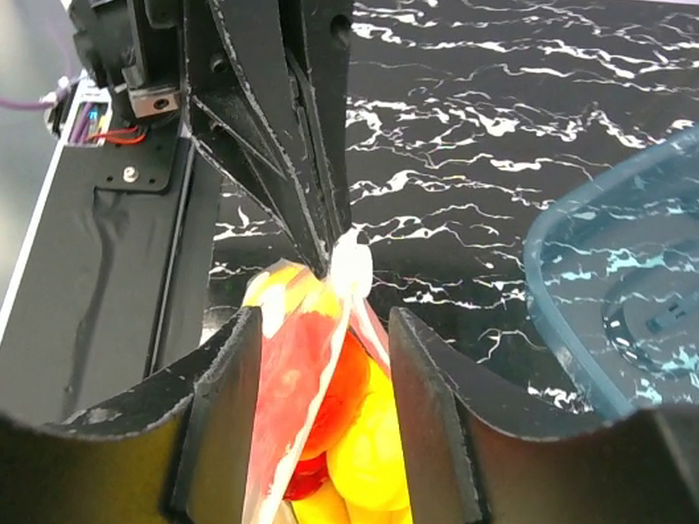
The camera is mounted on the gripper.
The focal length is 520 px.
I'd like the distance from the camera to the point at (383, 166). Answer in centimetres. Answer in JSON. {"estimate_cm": 53}
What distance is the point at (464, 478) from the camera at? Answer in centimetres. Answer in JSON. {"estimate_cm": 7}
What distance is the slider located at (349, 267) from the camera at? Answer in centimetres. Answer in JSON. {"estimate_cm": 16}
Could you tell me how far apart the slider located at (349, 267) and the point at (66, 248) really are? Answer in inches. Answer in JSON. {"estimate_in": 15}
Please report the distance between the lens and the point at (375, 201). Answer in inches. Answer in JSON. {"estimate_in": 20}
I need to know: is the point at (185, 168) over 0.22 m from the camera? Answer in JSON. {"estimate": true}
